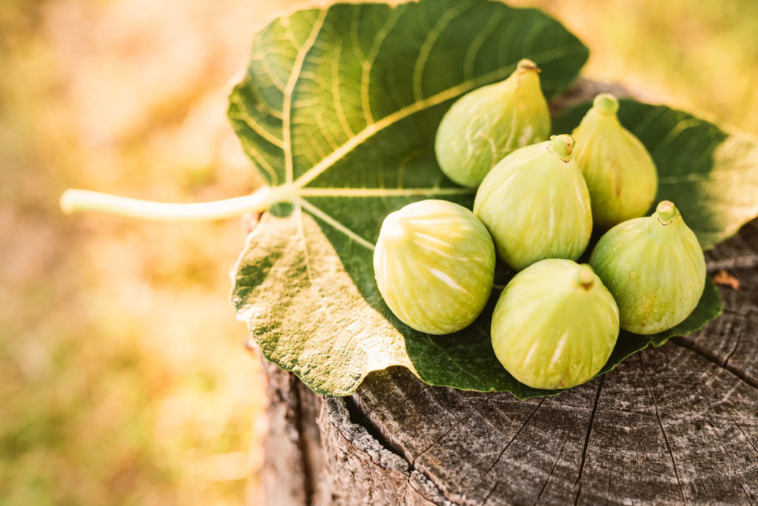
Q: Q: distance between the fig at x=536, y=204 and the spot at pixel x=674, y=422?
A: 0.096 meters
Q: Now determine: the fig at x=536, y=204 or the spot at pixel x=744, y=208, which is farther from the camera?
A: The spot at pixel x=744, y=208
Q: Distance between the spot at pixel x=677, y=367 and the spot at pixel x=366, y=124 please
A: 0.166 meters
